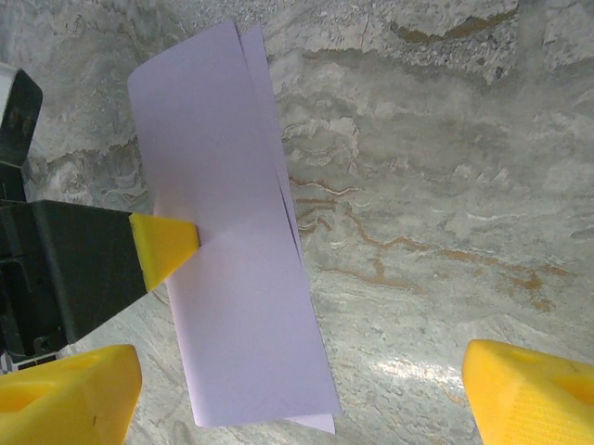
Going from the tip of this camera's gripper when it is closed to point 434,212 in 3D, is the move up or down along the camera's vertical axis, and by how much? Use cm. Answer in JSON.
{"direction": "up", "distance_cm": 3.9}

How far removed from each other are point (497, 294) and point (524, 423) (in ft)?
0.17

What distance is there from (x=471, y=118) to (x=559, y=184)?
32 millimetres

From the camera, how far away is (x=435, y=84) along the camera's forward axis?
0.396ft

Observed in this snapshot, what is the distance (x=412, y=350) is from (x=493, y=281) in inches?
1.63

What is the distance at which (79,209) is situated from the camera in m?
0.14

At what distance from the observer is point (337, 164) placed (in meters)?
0.15

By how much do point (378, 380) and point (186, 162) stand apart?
0.498ft

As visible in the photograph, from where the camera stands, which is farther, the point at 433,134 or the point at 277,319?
the point at 277,319

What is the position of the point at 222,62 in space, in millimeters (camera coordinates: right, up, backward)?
(-40, 84, -190)

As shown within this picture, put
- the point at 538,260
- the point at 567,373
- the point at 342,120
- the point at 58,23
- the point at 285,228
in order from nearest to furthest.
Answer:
1. the point at 567,373
2. the point at 538,260
3. the point at 342,120
4. the point at 285,228
5. the point at 58,23

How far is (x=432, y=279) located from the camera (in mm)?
129

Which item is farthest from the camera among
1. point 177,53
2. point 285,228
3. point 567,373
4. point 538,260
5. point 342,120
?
point 177,53

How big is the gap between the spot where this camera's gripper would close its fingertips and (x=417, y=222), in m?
0.07

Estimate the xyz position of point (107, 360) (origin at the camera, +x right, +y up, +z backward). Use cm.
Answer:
(-4.3, -3.1, -8.0)

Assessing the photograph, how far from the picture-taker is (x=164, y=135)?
0.22 meters

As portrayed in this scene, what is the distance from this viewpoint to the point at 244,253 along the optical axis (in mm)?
186

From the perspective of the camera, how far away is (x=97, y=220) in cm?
14.9

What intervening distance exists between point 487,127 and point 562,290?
53 mm

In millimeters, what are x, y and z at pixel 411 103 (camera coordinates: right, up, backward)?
(40, 42, -127)

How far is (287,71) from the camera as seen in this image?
16.3cm

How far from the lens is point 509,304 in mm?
113

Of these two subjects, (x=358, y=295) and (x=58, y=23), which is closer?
(x=358, y=295)

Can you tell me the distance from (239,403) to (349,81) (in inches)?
6.89

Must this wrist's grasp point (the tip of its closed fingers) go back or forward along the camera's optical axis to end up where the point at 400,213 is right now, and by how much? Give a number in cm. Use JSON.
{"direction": "forward", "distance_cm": 4.1}

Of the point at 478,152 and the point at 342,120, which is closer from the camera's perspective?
the point at 478,152

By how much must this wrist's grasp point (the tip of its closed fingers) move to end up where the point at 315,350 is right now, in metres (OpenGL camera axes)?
(0.007, -0.024, -0.076)
